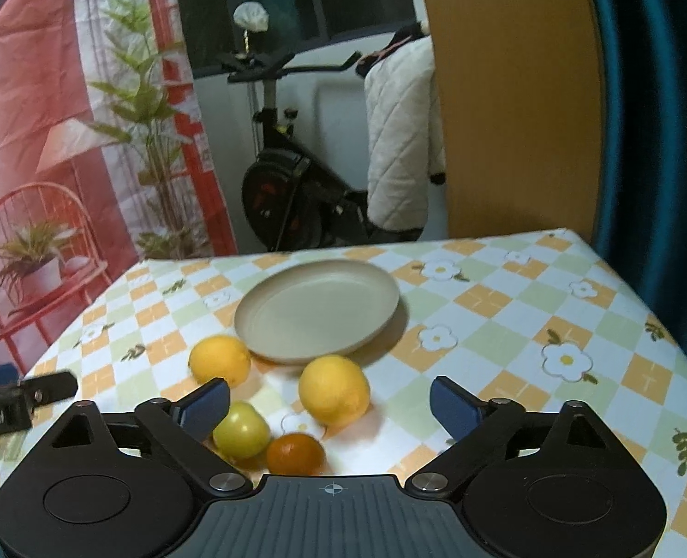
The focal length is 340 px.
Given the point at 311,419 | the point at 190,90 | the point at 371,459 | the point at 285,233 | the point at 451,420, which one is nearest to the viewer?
the point at 451,420

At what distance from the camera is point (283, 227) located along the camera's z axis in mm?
1448

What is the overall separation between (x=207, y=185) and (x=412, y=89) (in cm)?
80.2

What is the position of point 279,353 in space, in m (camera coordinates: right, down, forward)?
(-0.068, 0.080, 0.360)

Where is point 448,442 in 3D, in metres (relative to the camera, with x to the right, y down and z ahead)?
(0.083, 0.127, 0.239)

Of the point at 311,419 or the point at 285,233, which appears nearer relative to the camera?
the point at 311,419

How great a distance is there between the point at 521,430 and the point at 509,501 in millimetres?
32

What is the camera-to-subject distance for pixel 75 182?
76.7 centimetres

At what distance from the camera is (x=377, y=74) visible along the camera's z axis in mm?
819

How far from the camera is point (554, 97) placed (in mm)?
442

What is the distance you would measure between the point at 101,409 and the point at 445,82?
74.3cm

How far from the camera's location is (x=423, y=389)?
292 millimetres

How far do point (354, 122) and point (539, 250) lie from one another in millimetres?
1104

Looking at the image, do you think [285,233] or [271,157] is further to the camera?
[285,233]

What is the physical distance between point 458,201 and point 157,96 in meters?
0.991

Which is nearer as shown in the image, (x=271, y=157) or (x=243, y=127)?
(x=271, y=157)

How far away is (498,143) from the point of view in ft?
1.807

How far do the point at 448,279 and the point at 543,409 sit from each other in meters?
0.228

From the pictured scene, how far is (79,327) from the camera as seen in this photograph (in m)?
0.480

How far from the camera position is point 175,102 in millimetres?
968

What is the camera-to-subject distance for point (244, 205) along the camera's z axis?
1.569 m

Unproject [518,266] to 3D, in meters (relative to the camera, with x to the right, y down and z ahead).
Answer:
(0.247, -0.021, 0.443)

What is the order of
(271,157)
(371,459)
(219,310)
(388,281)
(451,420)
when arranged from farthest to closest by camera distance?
1. (271,157)
2. (219,310)
3. (388,281)
4. (371,459)
5. (451,420)
